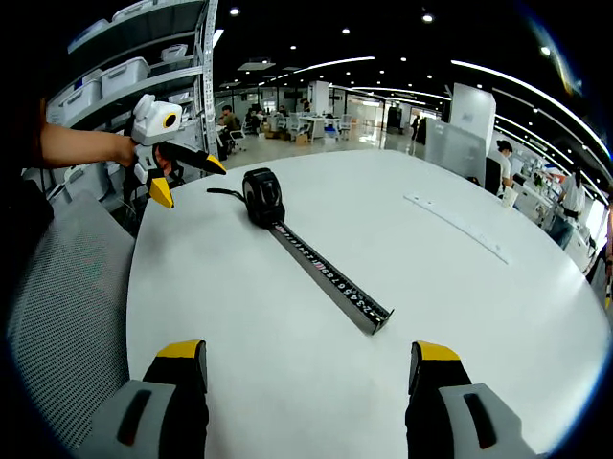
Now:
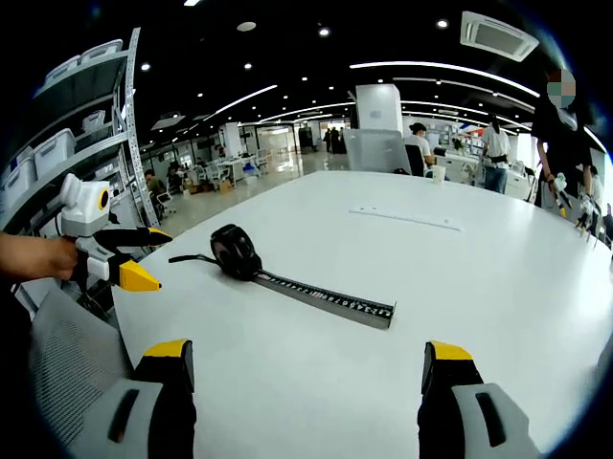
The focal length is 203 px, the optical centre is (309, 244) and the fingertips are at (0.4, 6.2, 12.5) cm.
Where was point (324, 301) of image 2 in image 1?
[322, 276]
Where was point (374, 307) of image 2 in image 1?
[368, 304]
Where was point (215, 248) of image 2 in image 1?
[245, 187]
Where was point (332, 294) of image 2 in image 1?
[335, 271]
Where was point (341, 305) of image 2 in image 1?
[336, 287]
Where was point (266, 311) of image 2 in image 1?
[265, 262]
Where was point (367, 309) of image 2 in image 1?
[360, 303]
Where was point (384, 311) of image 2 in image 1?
[376, 314]
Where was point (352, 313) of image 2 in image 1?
[344, 301]
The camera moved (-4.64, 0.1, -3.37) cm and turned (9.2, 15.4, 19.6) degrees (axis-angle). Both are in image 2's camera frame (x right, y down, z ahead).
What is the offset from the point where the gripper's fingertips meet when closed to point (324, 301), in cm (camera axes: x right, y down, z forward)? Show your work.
Same point in image 1: (322, 276)
Lens distortion: small
With the camera's turn undone = (322, 276) rotated by (-9.2, -15.4, -19.6) degrees = (284, 314)
Shift in x = 284 − 324 = -40 px
Pixels from centre = 284 − 309 = -25 px
Depth = (focal length × move right − pixels from centre × move ahead) / shift = (203 × (-4.64) − (-25) × (-3.37)) / (-40) = (-941.92 − 84.25) / (-40) = -1026.17 / (-40) = 25.7 cm
Right of the camera ≈ 2.0 cm
Down from the camera ≈ 7.4 cm
From the fingertips = (right, down, depth) − fingertips = (2.0, 7.4, 25.7) − (0.4, 6.2, 12.5) = (1.6, 1.2, 13.2) cm
Between the fingers? no
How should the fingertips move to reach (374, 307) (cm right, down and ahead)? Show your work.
Same point in image 1: (368, 304)
Lens distortion: small
With the camera's turn undone = (368, 304) rotated by (-9.2, -15.4, -19.6) degrees = (336, 322)
Shift in x = 336 − 374 = -38 px
Pixels from centre = 336 − 309 = 27 px
Depth = (focal length × move right − pixels from centre × move ahead) / shift = (203 × (-4.64) − 27 × (-3.37)) / (-38) = (-941.92 − (-90.99)) / (-38) = -850.93 / (-38) = 22.4 cm
Right of the camera ≈ 7.7 cm
Down from the camera ≈ 7.4 cm
From the fingertips = (right, down, depth) − fingertips = (7.7, 7.4, 22.4) − (0.4, 6.2, 12.5) = (7.3, 1.2, 9.9) cm
Between the fingers? no
